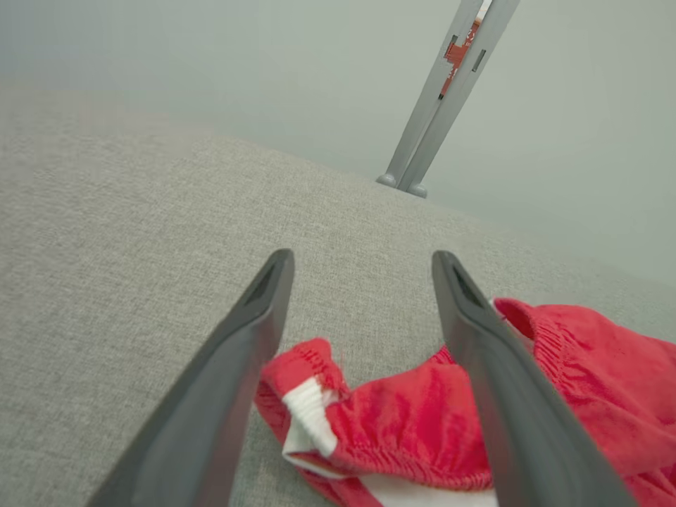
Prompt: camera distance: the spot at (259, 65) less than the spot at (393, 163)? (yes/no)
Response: yes

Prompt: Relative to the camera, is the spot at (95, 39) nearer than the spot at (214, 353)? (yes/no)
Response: no

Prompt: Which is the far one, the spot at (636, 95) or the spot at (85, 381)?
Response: spot at (636, 95)

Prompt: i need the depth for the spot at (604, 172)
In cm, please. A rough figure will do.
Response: 65

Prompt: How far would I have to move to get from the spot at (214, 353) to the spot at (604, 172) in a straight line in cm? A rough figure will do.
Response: 82

